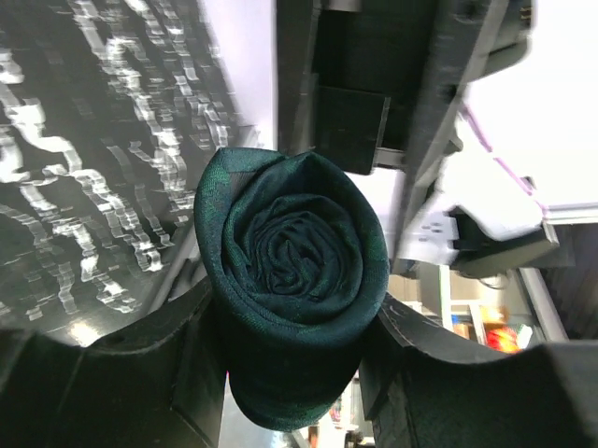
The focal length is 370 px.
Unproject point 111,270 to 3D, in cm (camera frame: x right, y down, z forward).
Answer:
(-18.3, 4.2, 35.2)

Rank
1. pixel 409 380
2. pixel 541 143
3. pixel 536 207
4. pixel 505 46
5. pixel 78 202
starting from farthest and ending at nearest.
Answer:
pixel 541 143 > pixel 536 207 > pixel 78 202 > pixel 505 46 > pixel 409 380

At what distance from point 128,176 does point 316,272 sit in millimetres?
344

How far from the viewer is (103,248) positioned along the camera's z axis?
0.343 metres

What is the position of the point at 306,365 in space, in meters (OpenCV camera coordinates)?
(0.002, 0.038, 0.099)

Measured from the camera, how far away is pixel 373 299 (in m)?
0.097

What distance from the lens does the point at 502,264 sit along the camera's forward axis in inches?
17.49

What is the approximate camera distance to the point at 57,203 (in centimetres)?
29.9

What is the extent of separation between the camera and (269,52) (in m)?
0.643

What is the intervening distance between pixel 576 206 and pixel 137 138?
0.885 metres

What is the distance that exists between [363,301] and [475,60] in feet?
0.409

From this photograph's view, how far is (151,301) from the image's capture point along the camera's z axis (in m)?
0.408

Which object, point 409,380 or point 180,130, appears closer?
point 409,380

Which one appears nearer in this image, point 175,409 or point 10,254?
point 175,409

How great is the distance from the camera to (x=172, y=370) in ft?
0.247

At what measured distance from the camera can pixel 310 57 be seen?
168mm

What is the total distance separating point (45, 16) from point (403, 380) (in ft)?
1.264

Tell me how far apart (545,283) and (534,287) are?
103 millimetres

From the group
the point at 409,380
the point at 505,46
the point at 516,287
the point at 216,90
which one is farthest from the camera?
the point at 516,287

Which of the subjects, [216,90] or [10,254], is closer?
[10,254]

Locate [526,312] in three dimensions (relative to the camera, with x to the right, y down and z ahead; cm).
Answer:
(219.6, 82.5, 350.3)

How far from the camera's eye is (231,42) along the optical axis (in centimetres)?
63.1

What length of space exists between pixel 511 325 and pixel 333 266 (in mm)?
4020
